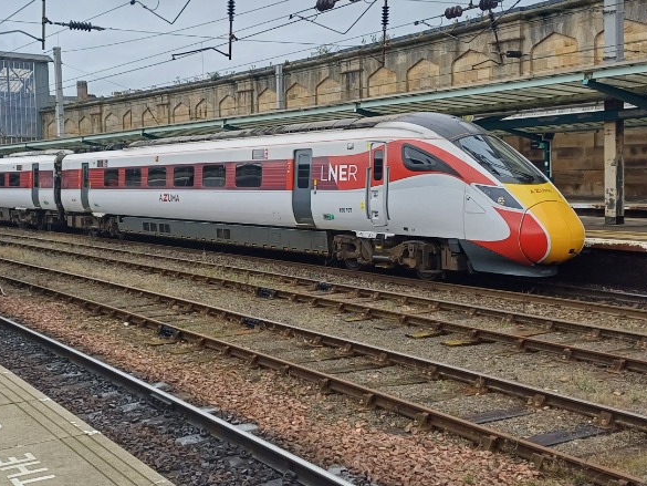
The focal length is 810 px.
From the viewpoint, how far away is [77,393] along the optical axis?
746 centimetres

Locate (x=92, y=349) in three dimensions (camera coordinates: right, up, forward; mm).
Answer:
(-2714, -1250, 9263)

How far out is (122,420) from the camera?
6.69m

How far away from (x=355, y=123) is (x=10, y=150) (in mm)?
24324

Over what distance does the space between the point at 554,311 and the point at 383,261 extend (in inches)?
158

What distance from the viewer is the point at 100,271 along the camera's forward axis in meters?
16.2

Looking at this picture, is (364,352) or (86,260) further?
(86,260)

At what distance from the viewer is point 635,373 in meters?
8.63

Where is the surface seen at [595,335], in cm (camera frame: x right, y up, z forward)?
(327, -112, 1027)

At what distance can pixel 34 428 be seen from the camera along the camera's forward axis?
5.36 meters

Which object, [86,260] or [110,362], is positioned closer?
[110,362]

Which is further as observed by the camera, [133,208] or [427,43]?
[427,43]

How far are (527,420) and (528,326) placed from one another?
403 centimetres

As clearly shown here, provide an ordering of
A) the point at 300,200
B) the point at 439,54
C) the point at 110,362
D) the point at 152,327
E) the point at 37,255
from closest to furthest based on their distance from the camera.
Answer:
the point at 110,362
the point at 152,327
the point at 300,200
the point at 37,255
the point at 439,54

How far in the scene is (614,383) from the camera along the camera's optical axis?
26.8 feet

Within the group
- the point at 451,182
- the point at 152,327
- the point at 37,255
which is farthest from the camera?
the point at 37,255

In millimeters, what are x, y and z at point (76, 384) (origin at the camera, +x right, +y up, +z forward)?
(-2425, -1395, 7745)

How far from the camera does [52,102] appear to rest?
69654mm

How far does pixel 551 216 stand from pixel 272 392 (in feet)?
22.2

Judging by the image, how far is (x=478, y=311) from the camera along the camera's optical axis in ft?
37.2

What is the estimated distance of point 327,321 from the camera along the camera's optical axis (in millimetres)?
11014

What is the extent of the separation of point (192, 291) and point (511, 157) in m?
5.69

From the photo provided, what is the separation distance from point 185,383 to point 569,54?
2266 cm
